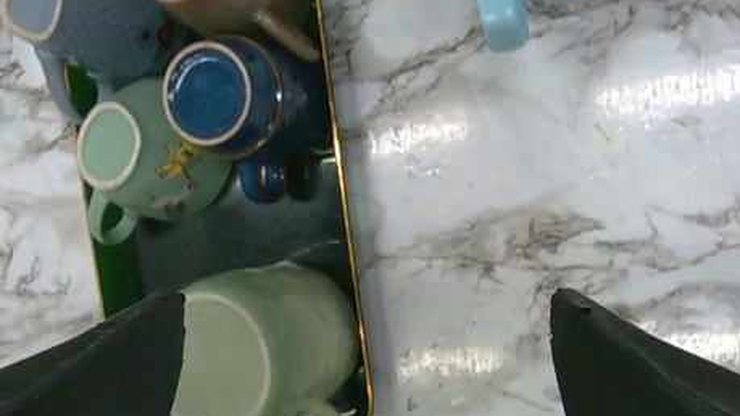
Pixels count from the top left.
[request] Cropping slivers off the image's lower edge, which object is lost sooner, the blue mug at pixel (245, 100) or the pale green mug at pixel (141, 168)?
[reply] The pale green mug
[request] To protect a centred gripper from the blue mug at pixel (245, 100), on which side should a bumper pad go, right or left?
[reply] Left
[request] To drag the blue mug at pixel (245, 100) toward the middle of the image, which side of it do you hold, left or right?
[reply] Right
